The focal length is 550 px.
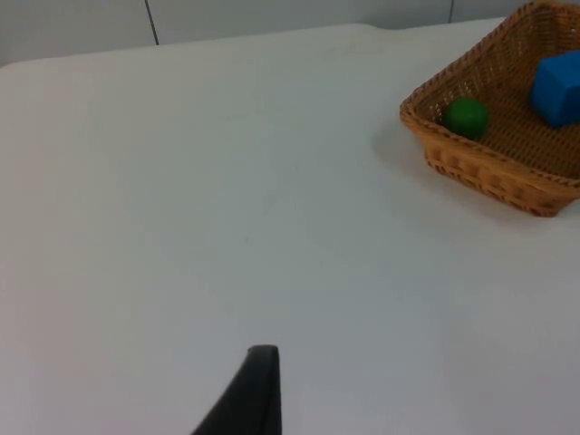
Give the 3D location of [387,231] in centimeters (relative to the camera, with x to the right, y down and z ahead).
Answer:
(8.6, 0.4, 51.1)

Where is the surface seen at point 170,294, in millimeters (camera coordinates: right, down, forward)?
(-104, 57, 472)

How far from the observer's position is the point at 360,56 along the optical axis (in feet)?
2.30

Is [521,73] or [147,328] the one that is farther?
[521,73]

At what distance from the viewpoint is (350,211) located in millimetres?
529

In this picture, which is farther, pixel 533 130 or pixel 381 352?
pixel 533 130

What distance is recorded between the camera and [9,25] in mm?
701

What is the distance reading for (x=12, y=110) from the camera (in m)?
0.65

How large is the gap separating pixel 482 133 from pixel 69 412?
451 millimetres

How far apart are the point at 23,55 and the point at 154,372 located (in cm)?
51.6

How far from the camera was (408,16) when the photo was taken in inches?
29.94

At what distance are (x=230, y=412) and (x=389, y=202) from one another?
46.0 cm

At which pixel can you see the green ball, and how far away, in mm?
(465, 116), 540 mm

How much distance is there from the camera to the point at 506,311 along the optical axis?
1.482 feet

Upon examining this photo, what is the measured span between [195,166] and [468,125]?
27.6cm

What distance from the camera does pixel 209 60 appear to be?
2.321 ft

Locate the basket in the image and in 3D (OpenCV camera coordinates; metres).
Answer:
(481, 169), at (0.167, -0.052, 0.495)

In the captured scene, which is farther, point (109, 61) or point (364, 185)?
point (109, 61)

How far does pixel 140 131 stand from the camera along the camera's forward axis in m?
0.62
